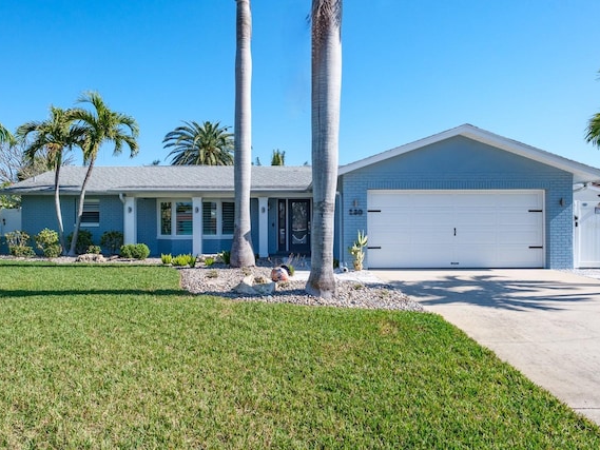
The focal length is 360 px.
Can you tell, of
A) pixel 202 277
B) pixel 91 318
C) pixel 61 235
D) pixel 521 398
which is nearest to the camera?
pixel 521 398

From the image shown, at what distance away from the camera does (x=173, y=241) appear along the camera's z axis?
14502mm

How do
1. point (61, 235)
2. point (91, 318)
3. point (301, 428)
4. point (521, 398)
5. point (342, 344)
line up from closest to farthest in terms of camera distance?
1. point (301, 428)
2. point (521, 398)
3. point (342, 344)
4. point (91, 318)
5. point (61, 235)

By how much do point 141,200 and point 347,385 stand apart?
13.2m

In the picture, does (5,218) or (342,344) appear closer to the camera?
(342,344)

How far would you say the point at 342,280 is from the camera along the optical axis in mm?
8896

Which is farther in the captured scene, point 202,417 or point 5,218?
point 5,218

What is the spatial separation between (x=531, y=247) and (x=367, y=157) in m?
5.84

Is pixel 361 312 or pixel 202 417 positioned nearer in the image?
pixel 202 417

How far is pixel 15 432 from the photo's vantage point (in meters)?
2.59

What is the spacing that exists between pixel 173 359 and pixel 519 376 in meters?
3.59

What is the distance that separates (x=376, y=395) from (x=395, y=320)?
95.3 inches

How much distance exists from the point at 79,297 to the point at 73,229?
366 inches

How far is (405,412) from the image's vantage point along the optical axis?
2968 mm

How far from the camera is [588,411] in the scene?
3141 millimetres

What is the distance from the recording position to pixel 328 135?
666 cm

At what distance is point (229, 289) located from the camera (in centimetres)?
783

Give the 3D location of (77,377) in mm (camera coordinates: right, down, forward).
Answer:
(-2173, 1492, 3470)

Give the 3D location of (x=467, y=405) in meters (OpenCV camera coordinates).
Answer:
(1.42, 1.53, 3.12)

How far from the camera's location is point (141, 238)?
568 inches

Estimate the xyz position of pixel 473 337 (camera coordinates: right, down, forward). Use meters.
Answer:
(2.34, 1.52, 4.95)

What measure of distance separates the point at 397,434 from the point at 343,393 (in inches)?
26.2

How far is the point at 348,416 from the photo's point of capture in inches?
114
